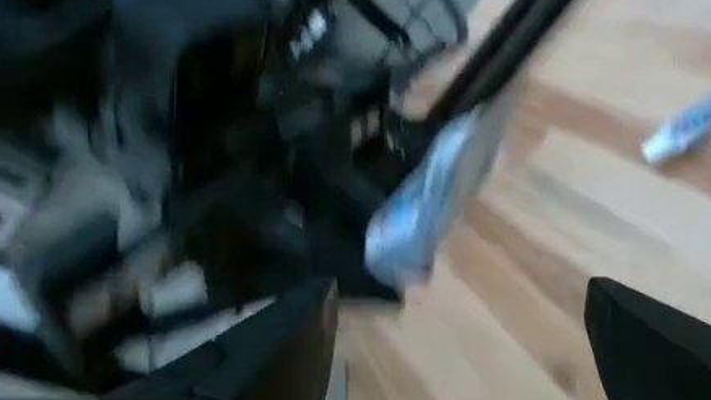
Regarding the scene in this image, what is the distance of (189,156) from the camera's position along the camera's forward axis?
0.704 feet

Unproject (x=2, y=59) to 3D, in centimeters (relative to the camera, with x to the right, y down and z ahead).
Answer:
(-12.9, -5.2, 21.0)

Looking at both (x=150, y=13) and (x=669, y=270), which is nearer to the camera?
(x=150, y=13)

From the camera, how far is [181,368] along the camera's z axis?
7.0 cm

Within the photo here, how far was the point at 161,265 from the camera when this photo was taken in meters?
0.20

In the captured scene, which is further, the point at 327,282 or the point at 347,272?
the point at 347,272

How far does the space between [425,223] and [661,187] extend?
314 millimetres

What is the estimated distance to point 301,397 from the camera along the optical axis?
8.5 cm

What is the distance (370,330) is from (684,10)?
1.445 feet

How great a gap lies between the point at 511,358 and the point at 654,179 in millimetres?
184

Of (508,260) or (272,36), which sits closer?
(272,36)

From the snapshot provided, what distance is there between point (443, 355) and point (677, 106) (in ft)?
0.97

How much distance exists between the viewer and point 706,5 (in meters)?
0.44

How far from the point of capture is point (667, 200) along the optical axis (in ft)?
1.24

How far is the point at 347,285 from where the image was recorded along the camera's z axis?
19.4 centimetres

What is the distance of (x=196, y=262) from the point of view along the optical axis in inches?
8.13

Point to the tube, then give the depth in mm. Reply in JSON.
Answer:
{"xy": [433, 202], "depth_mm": 156}

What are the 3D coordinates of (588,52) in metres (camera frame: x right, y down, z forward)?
(0.240, -0.152, 0.524)
